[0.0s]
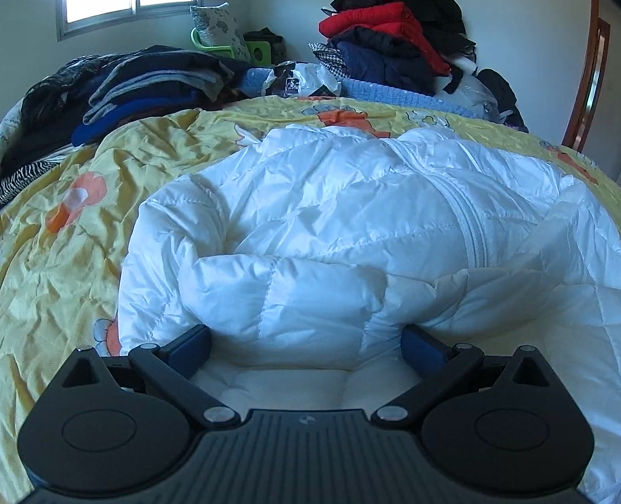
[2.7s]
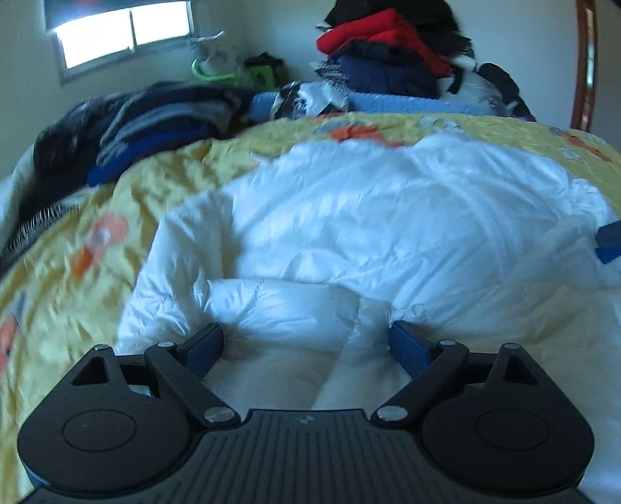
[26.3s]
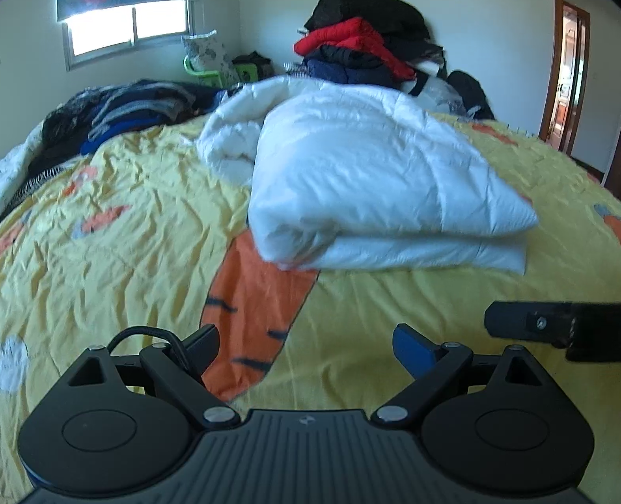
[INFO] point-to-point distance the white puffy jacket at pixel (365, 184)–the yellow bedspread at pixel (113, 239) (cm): 29
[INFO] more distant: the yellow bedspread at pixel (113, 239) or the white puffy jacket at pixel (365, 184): yellow bedspread
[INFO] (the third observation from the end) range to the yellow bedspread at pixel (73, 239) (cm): 20
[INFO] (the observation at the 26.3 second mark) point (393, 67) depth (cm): 133
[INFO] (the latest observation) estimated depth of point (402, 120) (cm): 32
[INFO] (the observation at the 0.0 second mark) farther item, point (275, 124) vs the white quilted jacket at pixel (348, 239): point (275, 124)
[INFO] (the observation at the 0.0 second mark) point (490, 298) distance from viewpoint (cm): 13
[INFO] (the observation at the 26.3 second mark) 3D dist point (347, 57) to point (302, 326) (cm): 147
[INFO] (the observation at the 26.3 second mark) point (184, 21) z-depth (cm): 167
